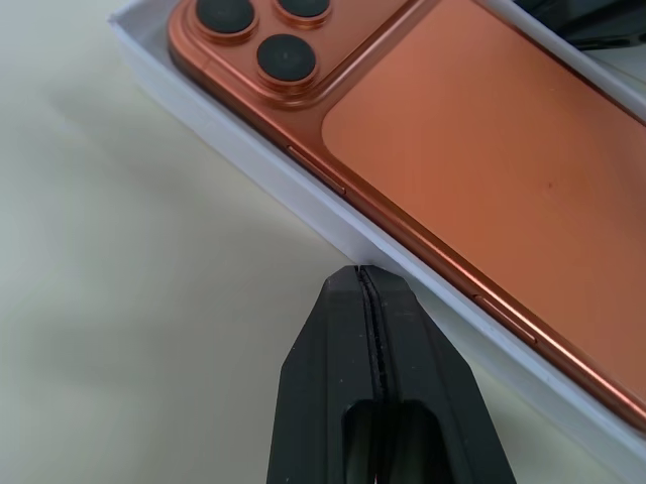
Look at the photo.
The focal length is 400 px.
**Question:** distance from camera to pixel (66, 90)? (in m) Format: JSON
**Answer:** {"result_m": 0.102}

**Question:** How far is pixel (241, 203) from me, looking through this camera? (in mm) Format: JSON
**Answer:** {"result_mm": 102}

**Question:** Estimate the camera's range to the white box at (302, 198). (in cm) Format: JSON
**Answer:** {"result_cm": 9.4}

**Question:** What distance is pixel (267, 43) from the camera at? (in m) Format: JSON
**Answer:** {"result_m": 0.089}

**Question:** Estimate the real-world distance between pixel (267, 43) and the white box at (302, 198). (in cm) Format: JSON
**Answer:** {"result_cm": 3.6}

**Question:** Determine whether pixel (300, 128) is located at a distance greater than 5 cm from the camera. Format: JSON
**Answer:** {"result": true}

